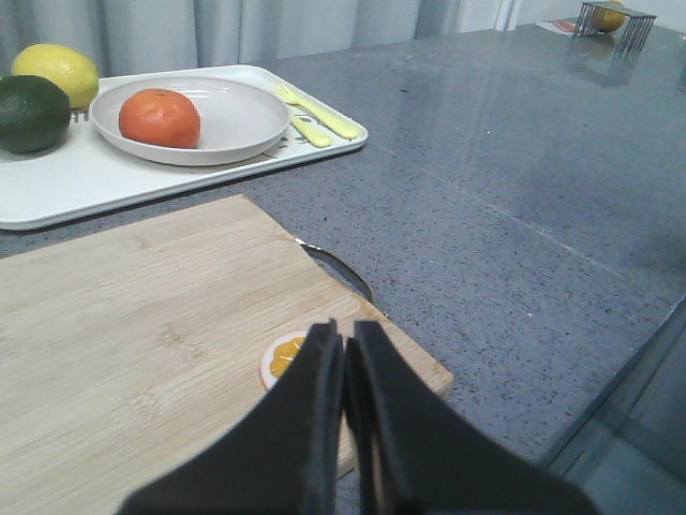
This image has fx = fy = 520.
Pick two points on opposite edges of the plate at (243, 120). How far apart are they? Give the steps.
Real size ≈ 19.1 cm
Opposite edges: (89, 117), (287, 125)
Size in the image = √((287 − 89)² + (125 − 117)²) = 198 px
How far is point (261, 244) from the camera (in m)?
0.39
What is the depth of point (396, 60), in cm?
89.8
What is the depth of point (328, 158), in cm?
56.2
